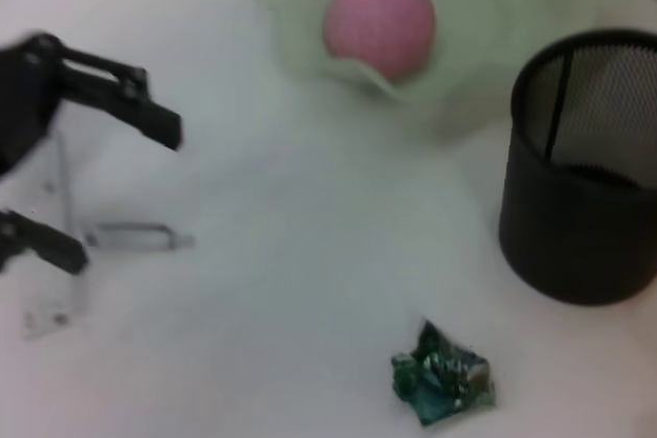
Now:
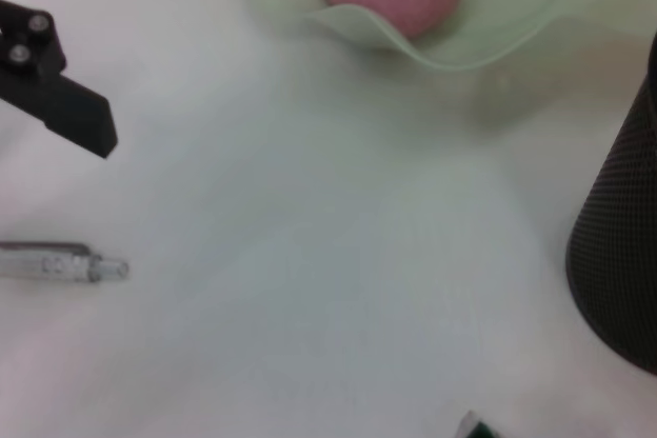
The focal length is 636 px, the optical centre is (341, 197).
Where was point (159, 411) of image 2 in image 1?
[217, 331]
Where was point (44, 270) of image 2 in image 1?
[134, 242]
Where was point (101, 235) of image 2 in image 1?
[173, 218]
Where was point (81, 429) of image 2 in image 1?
[165, 343]
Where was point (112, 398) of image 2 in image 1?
[185, 324]
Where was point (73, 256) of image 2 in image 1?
[155, 232]
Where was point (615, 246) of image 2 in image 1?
[512, 209]
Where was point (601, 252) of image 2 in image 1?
[507, 215]
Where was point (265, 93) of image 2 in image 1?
[288, 119]
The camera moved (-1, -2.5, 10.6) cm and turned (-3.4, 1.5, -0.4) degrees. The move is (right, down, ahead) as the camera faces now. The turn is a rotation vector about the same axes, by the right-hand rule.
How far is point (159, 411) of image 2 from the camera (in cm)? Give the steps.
Match in image 1: (217, 331)
Lens distortion: small
With the camera's turn undone = (217, 331) rotated by (3.4, -1.5, 0.4) degrees = (200, 292)
Shift in y = 292 - 411 = -119 px
Pixels from centre = 292 - 197 = 95 px
Depth = (focal length × move down - pixels from centre × move ahead) / shift = (636 × (-2.5) - 95 × 10.6) / (-119) = (-1590 - 1007) / (-119) = -2597 / (-119) = 21.8 cm
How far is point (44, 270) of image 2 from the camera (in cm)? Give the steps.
Match in image 1: (134, 242)
Lens distortion: small
With the camera's turn undone = (134, 242) rotated by (3.4, -1.5, 0.4) degrees = (116, 203)
Shift in x = 116 - 44 = 72 px
Pixels from centre = 116 - 341 = -225 px
Depth = (focal length × move right - pixels from centre × move ahead) / shift = (636 × (-1) - (-225) × 10.6) / 72 = (-636 - (-2385)) / 72 = 1749 / 72 = 24.3 cm
